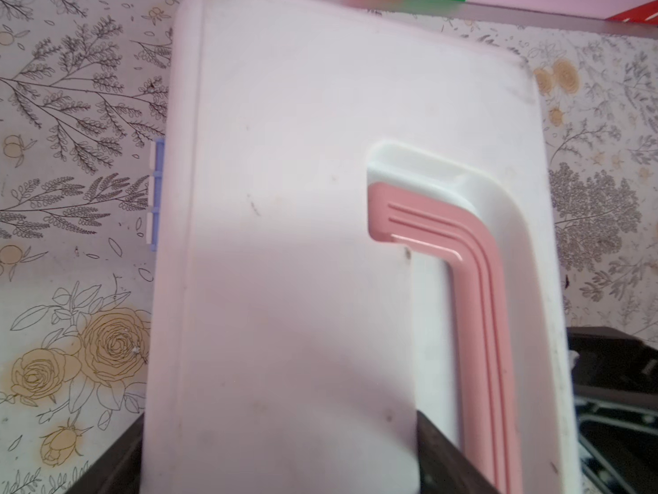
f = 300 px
Input: Which one is closer to the lens, point (x=447, y=121) or point (x=2, y=136), in this image?
Output: point (x=447, y=121)
Input: Not the pixel distance, the real one: how far is point (x=596, y=205) from point (x=111, y=450)?
Output: about 45.9 cm
Input: What's the distance from my viewpoint to point (x=596, y=205)?
Output: about 36.8 cm
Input: How far does point (x=447, y=121) sit from point (x=280, y=130)?
Output: about 6.0 cm
Input: Length of the straight line joining point (x=254, y=27) and point (x=450, y=302)?
Output: about 11.1 cm
Input: Need the farther of point (x=450, y=302) and point (x=254, y=27) from the camera.
Output: point (x=450, y=302)
Input: What is the depth value of point (x=111, y=450)?
Output: about 6.7 cm
Input: How far off is point (x=280, y=130) from whoever took this picture?
Output: about 8.7 cm
